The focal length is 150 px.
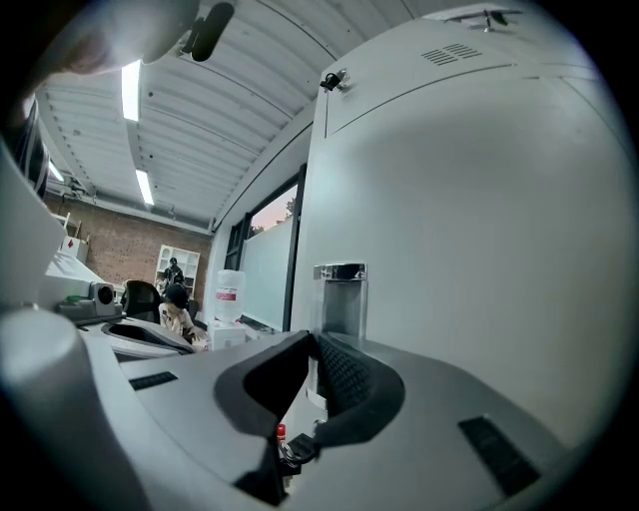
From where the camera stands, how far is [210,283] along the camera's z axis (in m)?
2.92

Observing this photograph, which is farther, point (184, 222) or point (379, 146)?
point (184, 222)

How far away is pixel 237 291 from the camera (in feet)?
3.89

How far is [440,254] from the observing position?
0.277 feet

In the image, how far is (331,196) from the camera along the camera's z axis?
0.14 metres

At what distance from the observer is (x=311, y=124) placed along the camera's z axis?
1143 millimetres

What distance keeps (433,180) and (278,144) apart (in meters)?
1.91

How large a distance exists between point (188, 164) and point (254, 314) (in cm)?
248.3

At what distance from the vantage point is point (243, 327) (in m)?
1.14

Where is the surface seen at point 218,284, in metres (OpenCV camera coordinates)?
(-0.867, 0.238, 1.172)

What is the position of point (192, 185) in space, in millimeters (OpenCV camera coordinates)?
(-2302, -1335, 2149)

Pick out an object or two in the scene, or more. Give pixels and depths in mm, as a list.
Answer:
- handle [341, 296]: 110 mm

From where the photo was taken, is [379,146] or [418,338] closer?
[418,338]

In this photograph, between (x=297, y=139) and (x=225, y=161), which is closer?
(x=297, y=139)

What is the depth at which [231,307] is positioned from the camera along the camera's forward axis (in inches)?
44.99

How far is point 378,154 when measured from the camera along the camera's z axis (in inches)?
4.75

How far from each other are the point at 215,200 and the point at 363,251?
3575 mm

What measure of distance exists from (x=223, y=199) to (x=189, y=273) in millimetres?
2159
